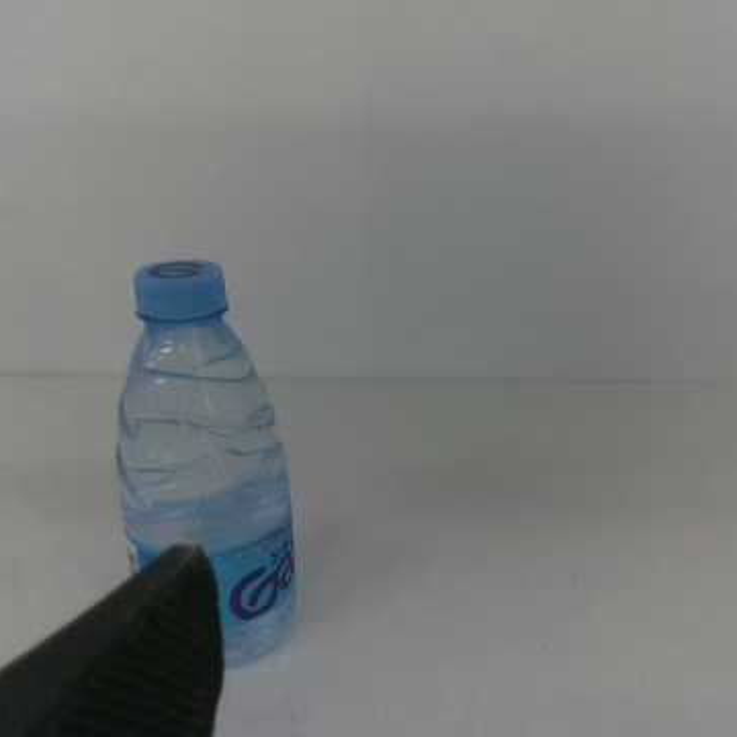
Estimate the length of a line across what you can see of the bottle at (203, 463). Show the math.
Physical span ≈ 6.3 cm
Opposite edges: (120, 472), (285, 455)
Apparent span = √((285 − 120)² + (472 − 455)²) = 166 px
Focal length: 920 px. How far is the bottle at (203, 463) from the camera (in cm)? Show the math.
Distance from the camera = focal length × physical span ÷ apparent span = 920 × 6.3 ÷ 166 = 34.9 cm
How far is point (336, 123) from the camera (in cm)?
57.6
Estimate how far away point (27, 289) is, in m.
0.62
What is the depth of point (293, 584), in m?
0.40
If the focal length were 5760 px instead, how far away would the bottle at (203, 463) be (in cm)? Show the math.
Distance from the camera = focal length × physical span ÷ apparent span = 5760 × 6.3 ÷ 166 = 218.6 cm
